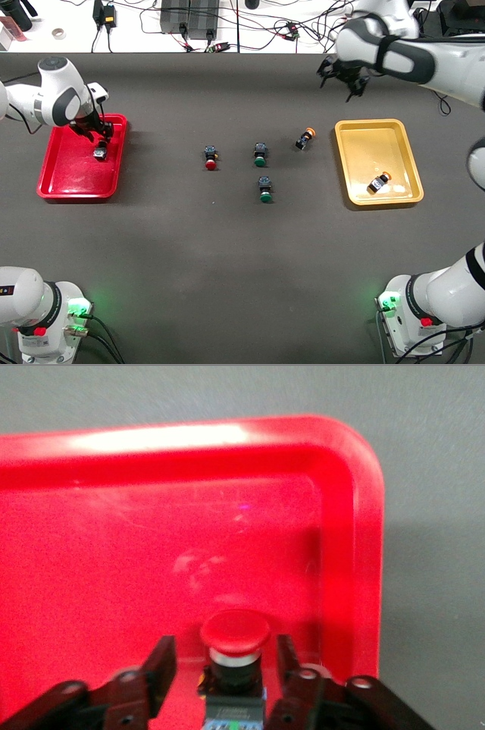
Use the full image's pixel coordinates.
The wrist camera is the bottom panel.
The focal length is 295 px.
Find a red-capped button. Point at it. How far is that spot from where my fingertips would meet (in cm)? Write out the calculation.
Where the fingertips would meet: at (226, 662), depth ≈ 16.4 cm
Red-capped button: at (235, 632), depth ≈ 15.6 cm
Ahead = object depth - fingertip depth = 15.6 - 16.4 = -0.8 cm
Right of the fingertips ≈ 0.6 cm
Down from the fingertips ≈ -1.9 cm
Straight-line distance = sqrt(ahead^2 + right^2 + down^2) = sqrt((-0.8)^2 + 0.6^2 + (-1.9)^2) = 2.1 cm
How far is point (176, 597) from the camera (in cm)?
18.1
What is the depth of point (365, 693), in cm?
10.1
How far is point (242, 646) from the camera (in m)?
0.149
